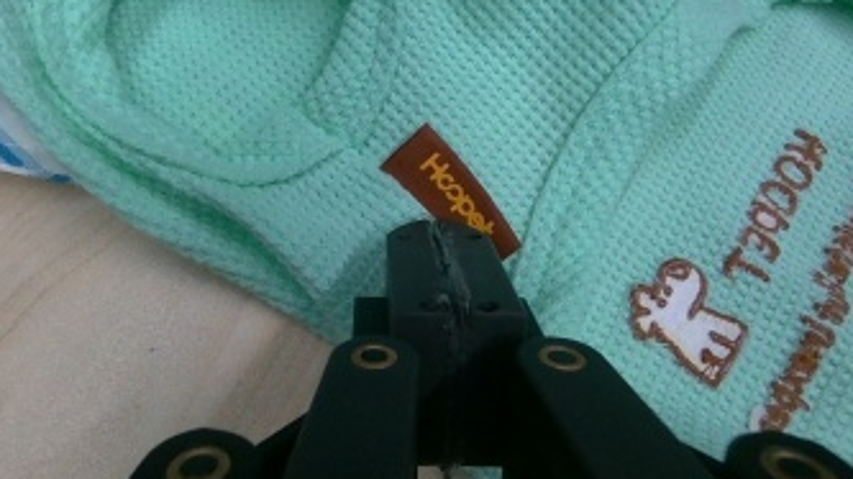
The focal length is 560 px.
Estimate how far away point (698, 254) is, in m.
0.121
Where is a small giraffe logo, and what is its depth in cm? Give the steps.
Location: (672, 318)
Edges: (642, 284), (737, 349)
Span in pixels = sqrt((737 - 642)^2 + (349 - 284)^2) = 115 px
Actual span ≈ 2.4 cm
Depth = focal length * actual span / span in pixels = 560 * 2.4 / 115 = 11.7 cm
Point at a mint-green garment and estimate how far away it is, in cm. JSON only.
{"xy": [664, 73], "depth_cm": 12.1}
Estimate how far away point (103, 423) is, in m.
0.103
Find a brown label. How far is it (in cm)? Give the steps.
Location: (426, 167)
Edges: (403, 144), (512, 253)
Span in pixels = sqrt((512 - 403)^2 + (253 - 144)^2) = 154 px
Actual span ≈ 3.2 cm
Depth = focal length * actual span / span in pixels = 560 * 3.2 / 154 = 11.6 cm
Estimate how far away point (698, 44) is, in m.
0.124
